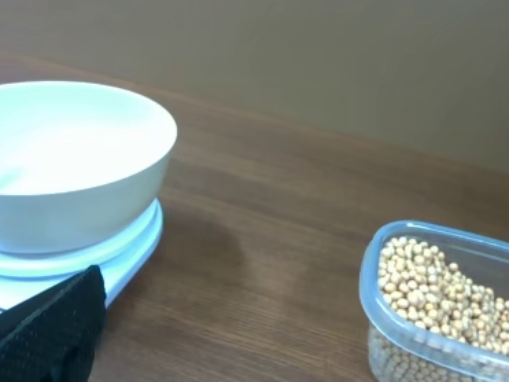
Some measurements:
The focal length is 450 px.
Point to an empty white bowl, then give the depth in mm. (37, 162), 363 millimeters
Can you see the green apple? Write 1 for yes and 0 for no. 0
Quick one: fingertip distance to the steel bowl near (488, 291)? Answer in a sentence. The camera can't see the steel bowl from here.
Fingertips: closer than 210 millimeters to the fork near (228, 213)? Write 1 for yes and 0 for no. I can't answer that: there isn't a fork in the photo.
